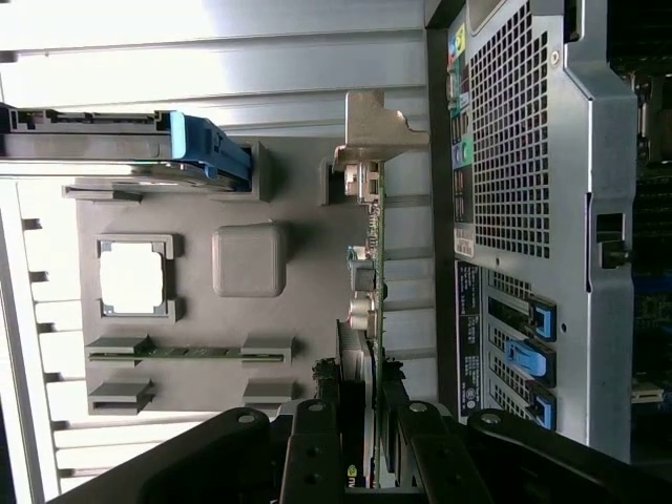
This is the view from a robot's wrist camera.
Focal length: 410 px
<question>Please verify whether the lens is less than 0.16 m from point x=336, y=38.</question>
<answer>no</answer>
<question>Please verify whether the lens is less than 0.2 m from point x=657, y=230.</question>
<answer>no</answer>
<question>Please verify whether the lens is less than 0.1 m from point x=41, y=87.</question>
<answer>no</answer>
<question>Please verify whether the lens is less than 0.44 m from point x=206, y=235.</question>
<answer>yes</answer>
